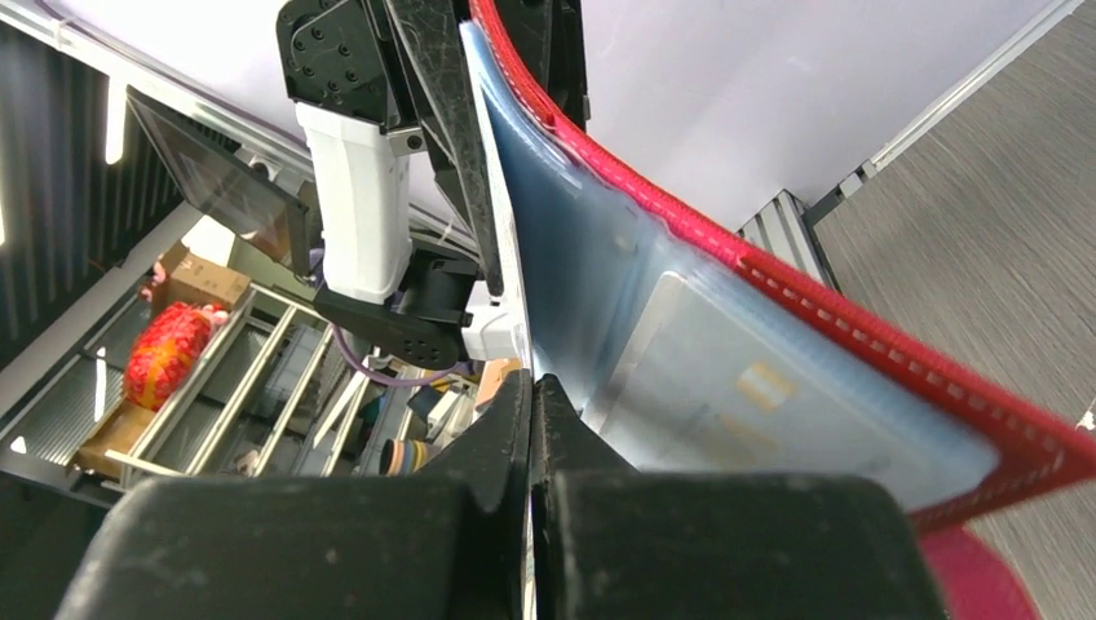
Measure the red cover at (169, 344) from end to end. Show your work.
Actual span ≈ 66.0 cm
Opposite edges: (133, 401), (194, 308)
Apparent span = √((194 - 133)² + (401 - 308)²) = 111 px
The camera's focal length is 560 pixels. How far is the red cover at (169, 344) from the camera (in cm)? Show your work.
Distance = focal length · actual span / apparent span = 560 · 66.0 / 111 = 333.0 cm
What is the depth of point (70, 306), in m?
3.63
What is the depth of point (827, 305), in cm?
8.9
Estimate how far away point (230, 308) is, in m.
3.88
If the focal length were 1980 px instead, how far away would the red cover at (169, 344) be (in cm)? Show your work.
Distance = focal length · actual span / apparent span = 1980 · 66.0 / 111 = 1177.3 cm
